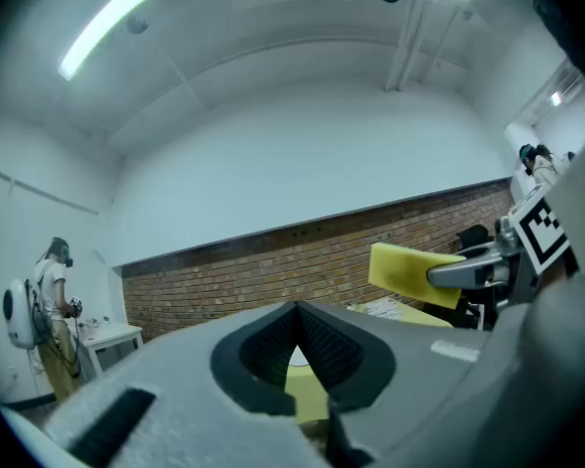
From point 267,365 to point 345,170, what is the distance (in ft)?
3.855

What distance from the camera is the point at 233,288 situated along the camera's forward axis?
1.114m

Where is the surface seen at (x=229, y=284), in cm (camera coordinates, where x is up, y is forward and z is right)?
(-40.3, 112.3, -50.2)

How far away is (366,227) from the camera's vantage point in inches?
43.11

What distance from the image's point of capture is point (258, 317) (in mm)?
86

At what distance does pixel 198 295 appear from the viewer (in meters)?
1.127

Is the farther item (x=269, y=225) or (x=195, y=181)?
(x=195, y=181)

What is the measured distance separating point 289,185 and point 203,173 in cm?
78.2

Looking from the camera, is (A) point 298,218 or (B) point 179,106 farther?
(B) point 179,106

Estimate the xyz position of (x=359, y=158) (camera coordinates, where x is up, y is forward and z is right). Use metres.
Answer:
(0.578, 1.038, 0.520)

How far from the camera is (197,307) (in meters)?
1.106

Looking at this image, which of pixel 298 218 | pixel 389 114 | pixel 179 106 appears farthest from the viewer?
pixel 179 106

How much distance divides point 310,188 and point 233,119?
112.6 cm

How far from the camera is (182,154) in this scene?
1.239 meters

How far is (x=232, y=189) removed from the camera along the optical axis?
109.9cm

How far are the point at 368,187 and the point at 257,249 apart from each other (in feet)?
3.090

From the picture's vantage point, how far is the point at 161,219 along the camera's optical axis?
113.6 centimetres
